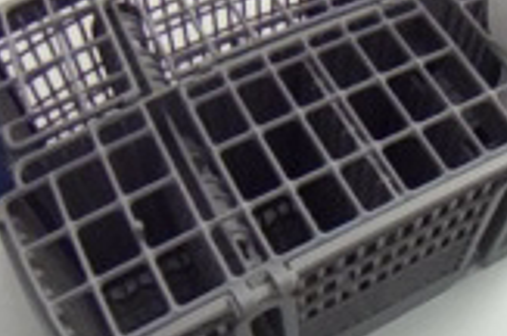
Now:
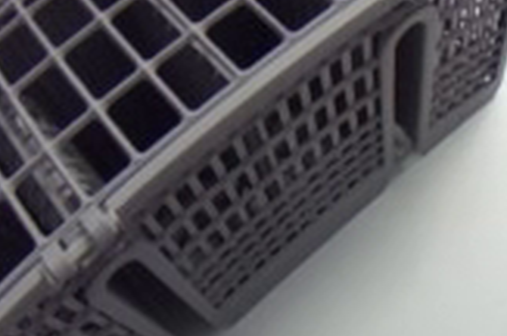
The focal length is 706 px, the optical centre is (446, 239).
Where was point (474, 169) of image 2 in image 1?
out of view
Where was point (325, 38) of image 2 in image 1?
[471, 181]
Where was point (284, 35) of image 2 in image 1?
[443, 170]
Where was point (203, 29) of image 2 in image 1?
[381, 147]
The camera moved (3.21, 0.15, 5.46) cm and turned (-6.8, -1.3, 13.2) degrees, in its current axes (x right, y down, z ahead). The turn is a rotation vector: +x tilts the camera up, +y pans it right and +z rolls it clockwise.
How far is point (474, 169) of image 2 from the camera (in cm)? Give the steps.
In image 1: out of view, so can't triangulate
Depth: about 27.5 cm
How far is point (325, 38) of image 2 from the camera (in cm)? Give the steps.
In image 1: (471, 181)
Lens distortion: too large to triangulate
Depth: about 15.3 cm
